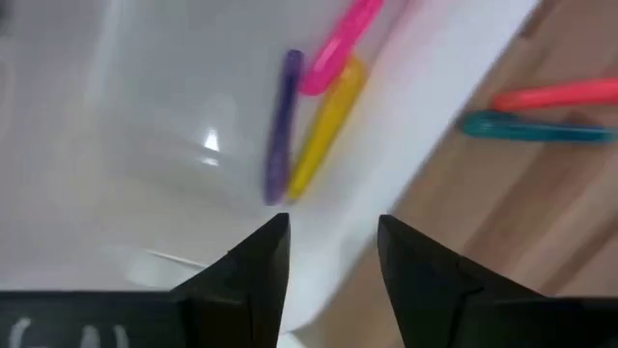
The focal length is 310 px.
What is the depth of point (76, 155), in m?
0.192
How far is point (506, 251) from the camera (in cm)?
21.3
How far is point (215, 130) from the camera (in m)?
0.182
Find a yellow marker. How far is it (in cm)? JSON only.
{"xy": [328, 126], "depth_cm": 18.0}
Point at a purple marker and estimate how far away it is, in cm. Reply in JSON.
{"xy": [281, 126], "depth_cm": 18.1}
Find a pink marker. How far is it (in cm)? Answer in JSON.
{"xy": [339, 43], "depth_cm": 16.2}
